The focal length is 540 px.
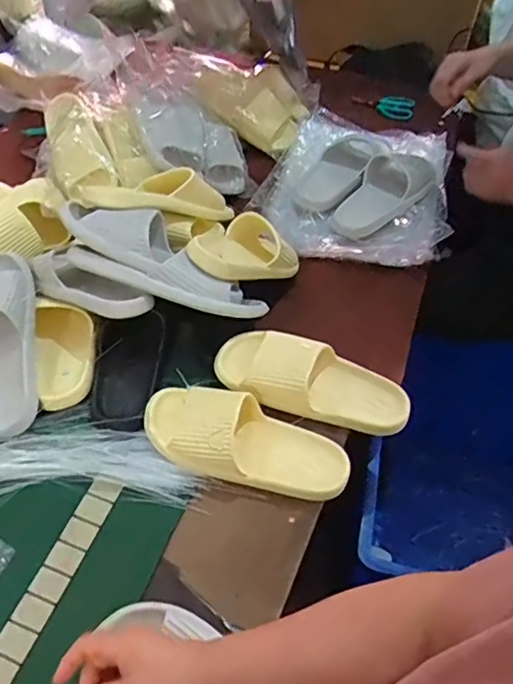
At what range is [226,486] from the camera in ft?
2.200

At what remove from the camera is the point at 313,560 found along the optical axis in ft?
3.213

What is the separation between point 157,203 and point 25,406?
358 mm

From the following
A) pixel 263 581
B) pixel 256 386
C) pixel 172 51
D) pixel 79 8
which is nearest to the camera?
pixel 263 581

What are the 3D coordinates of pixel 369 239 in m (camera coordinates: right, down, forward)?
(0.197, -0.178, 0.945)

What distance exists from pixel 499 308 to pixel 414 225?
0.249 m

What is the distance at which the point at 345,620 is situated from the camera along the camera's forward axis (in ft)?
1.514

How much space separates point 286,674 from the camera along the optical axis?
46.4 cm

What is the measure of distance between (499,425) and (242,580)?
2.697 ft

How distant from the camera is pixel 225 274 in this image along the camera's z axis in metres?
0.769

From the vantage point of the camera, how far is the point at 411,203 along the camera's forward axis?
96.6 cm

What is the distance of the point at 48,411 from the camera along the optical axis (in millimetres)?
726

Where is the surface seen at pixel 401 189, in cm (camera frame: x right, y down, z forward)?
(27.1, -28.5, 101.0)

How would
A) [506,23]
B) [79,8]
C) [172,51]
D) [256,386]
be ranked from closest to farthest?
[256,386], [506,23], [79,8], [172,51]

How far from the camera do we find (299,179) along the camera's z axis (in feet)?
3.491

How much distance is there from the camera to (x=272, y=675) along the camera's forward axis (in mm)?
467

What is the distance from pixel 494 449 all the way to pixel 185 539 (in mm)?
881

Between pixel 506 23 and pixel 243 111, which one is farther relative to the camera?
pixel 243 111

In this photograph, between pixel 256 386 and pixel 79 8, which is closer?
pixel 256 386

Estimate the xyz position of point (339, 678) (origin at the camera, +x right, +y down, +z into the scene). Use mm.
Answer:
(69, 280, 451)

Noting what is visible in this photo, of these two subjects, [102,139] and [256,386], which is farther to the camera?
[102,139]

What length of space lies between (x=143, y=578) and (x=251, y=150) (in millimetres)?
824

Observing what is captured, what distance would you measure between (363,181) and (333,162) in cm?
10.7
